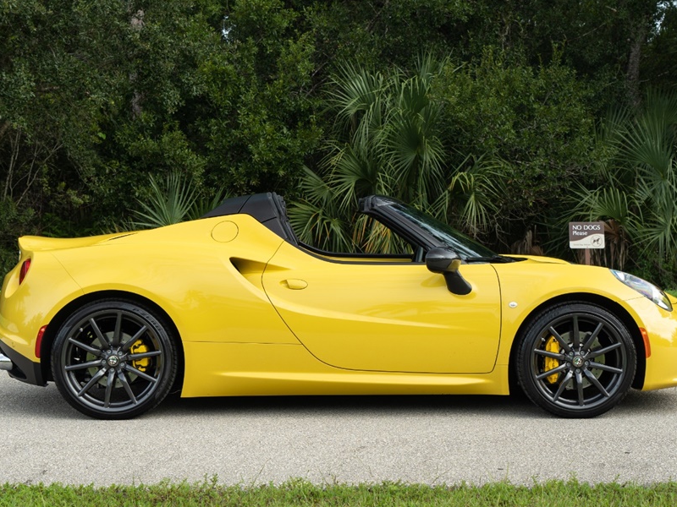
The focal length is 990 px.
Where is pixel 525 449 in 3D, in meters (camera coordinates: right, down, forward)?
(0.95, 1.00, 5.05)

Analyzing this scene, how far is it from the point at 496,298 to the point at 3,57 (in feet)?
40.0

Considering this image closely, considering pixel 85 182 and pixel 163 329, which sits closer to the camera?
pixel 163 329

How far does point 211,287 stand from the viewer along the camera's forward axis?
5777 millimetres

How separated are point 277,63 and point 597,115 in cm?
608

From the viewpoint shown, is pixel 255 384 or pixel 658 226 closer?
pixel 255 384

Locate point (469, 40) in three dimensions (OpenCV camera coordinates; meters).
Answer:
(2.58, -4.22, 19.66)

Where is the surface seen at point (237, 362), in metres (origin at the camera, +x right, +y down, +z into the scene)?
(-0.59, 0.63, 5.77)

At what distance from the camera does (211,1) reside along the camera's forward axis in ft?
60.5

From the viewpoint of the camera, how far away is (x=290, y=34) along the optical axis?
64.4ft

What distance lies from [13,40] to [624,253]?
32.9 feet

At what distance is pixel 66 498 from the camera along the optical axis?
4009 millimetres

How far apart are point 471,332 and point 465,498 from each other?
189 cm

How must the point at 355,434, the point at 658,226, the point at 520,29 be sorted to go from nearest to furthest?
the point at 355,434 < the point at 658,226 < the point at 520,29

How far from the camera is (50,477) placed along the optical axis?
4.56 meters

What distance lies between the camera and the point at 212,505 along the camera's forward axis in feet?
12.7

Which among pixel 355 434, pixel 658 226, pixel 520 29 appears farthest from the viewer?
pixel 520 29

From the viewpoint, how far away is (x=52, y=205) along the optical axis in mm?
18800

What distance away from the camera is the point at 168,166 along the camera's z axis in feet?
55.8

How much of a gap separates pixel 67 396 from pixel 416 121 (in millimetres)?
10289

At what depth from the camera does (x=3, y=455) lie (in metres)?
4.99

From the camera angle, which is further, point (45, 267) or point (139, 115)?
point (139, 115)

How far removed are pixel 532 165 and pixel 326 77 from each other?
529 cm
